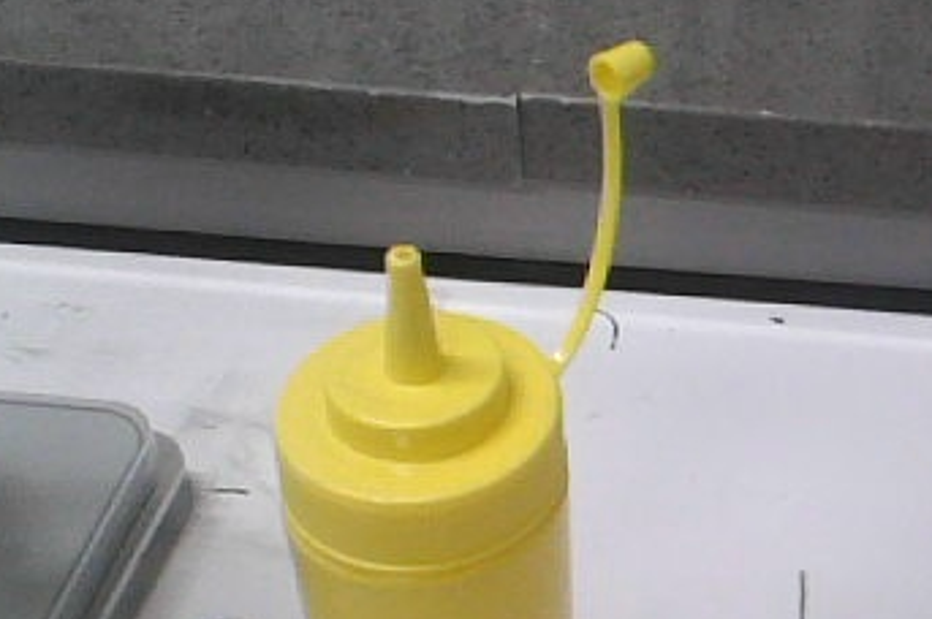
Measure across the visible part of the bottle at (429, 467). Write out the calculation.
Real size ≈ 5.9 cm
Edge pixels: (279, 452), (566, 482)
Size in the image = √((566 − 279)² + (482 − 452)²) = 289 px
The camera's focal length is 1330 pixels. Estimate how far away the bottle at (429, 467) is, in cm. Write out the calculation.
Depth = focal length × real size / size in the image = 1330 × 5.9 / 289 = 27.2 cm
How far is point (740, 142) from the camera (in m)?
0.51
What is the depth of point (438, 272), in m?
0.58
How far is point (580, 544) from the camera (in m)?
0.46
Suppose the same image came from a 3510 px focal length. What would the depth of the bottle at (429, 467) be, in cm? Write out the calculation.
Depth = focal length × real size / size in the image = 3510 × 5.9 / 289 = 71.7 cm
